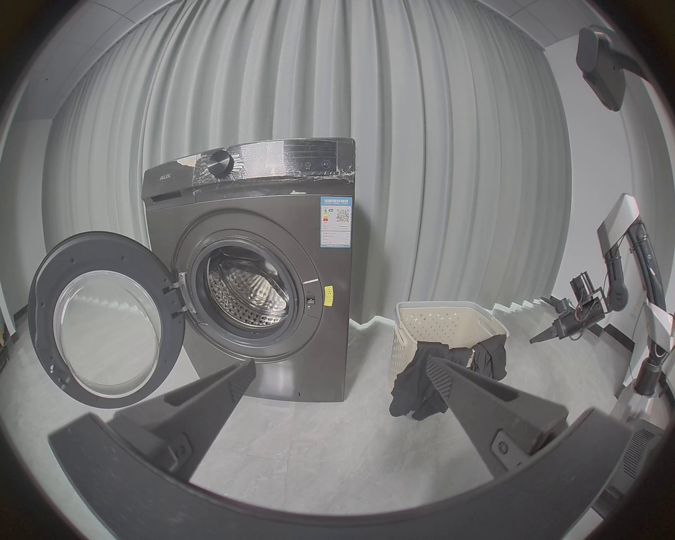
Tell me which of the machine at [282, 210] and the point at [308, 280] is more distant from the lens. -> the point at [308, 280]
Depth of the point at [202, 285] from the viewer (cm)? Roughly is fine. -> about 48 cm
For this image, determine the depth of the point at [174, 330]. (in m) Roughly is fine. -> about 0.40 m
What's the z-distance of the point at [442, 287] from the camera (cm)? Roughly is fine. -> about 110 cm
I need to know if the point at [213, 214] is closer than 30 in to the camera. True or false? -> true
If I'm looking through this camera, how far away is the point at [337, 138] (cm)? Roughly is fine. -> about 34 cm
